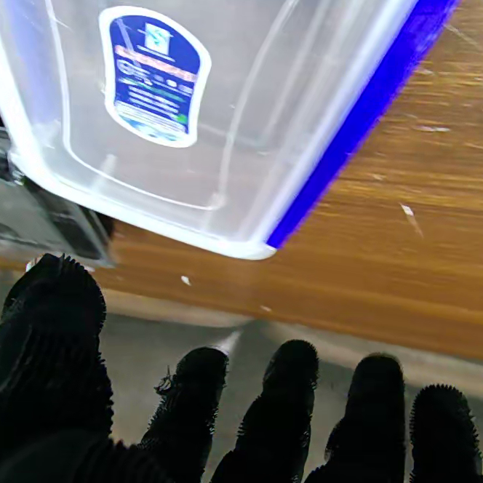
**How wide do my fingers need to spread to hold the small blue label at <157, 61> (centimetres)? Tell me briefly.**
Measured across, the small blue label at <157, 61> comes to 3.8 centimeters.

